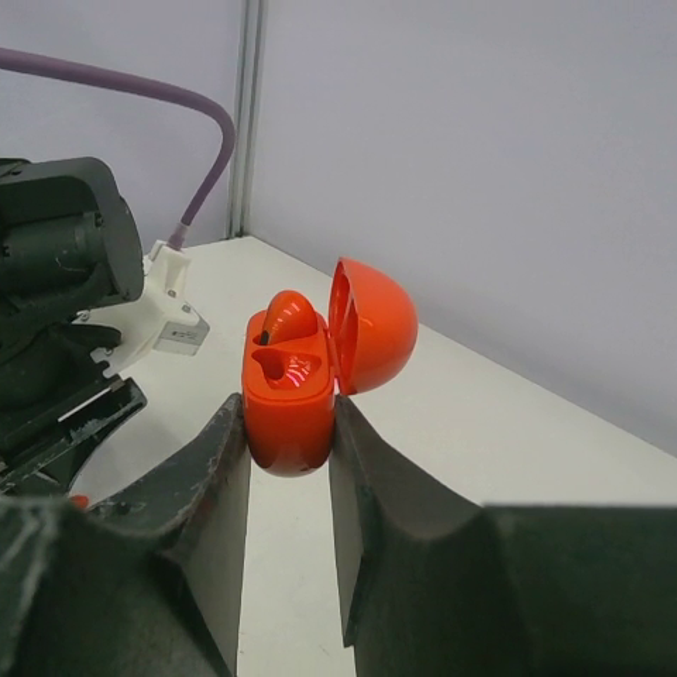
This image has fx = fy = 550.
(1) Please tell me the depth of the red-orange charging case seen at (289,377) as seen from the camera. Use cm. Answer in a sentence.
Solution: The z-distance from the camera to the red-orange charging case seen at (289,377) is 11.9 centimeters.
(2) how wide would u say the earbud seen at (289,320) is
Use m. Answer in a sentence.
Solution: The real width of the earbud seen at (289,320) is roughly 0.013 meters.
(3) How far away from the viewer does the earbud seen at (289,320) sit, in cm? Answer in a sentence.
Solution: The distance between the lens and the earbud seen at (289,320) is 13.4 centimeters.
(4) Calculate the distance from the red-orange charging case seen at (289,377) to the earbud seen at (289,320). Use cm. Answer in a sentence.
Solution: In the real scene, the red-orange charging case seen at (289,377) and the earbud seen at (289,320) are separated by 2.0 centimeters, point to point.
